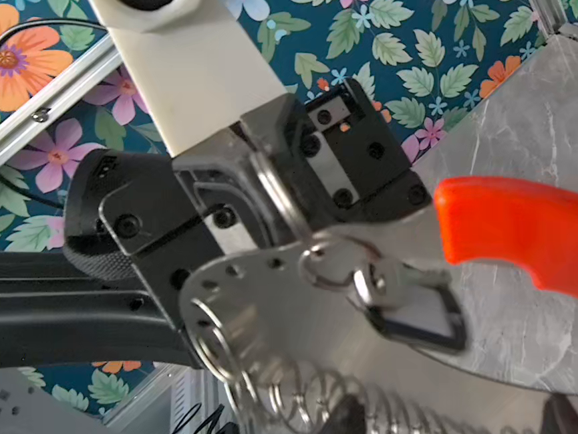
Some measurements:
Q: What's the camera depth reading for the spot at pixel (129,108), in centimetres? Format: JSON
A: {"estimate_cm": 69.7}
Q: Pick the farther one: the spot at pixel (177,101) or the spot at pixel (31,107). Format: JSON
A: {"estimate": "spot at pixel (31,107)"}
Q: Report the point-to-point distance between the spot at pixel (129,108) and the spot at pixel (526,118). Give it in centimetres. Format: JSON
A: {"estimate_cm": 55.0}
Q: Please report the distance between the lens and the spot at pixel (526,118). Give it in centimetres. Format: JSON
A: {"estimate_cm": 58.6}
Q: Range to the spot at pixel (554,130), in centimetres? Format: JSON
A: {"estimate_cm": 53.7}
Q: Give the depth of the spot at pixel (43,120) relative to the camera. Give it in centimetres. Format: JSON
A: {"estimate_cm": 65.2}
Q: The spot at pixel (81,73) closer than 100 cm to the lens? Format: JSON
A: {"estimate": true}
